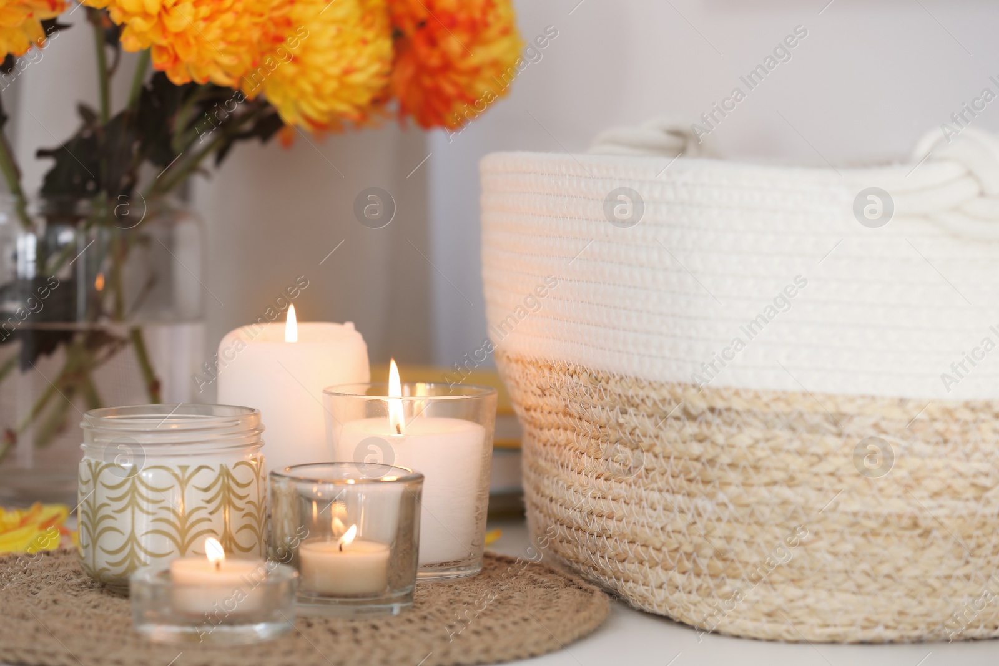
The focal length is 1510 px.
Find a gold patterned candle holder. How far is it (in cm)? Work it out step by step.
Location: (169, 486)
Endpoints: (79, 520), (263, 444)
Apparent size = √((263 − 79)² + (520 − 444)²) = 199 px
Actual size ≈ 8.3 cm
Depth = focal length × actual size ÷ apparent size = 1510 × 8.3 ÷ 199 = 63.0 cm
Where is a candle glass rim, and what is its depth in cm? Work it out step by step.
Location: (174, 426)
Endpoints: (80, 426), (262, 426)
Apparent size = 262 − 80 = 182 px
Actual size ≈ 7.7 cm
Depth = focal length × actual size ÷ apparent size = 1510 × 7.7 ÷ 182 = 63.9 cm
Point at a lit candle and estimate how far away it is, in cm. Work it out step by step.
Location: (437, 467)
Endpoints: (389, 366), (467, 555)
Apparent size = √((467 − 389)² + (555 − 366)²) = 204 px
Actual size ≈ 9.2 cm
Depth = focal length × actual size ÷ apparent size = 1510 × 9.2 ÷ 204 = 68.1 cm
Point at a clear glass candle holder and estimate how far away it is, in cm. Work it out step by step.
Location: (426, 450)
Endpoints: (379, 384), (482, 566)
Apparent size = √((482 − 379)² + (566 − 384)²) = 209 px
Actual size ≈ 9.4 cm
Depth = focal length × actual size ÷ apparent size = 1510 × 9.4 ÷ 209 = 67.9 cm
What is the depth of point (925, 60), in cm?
81.4
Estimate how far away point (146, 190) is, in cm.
87.6
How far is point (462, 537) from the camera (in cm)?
68.1
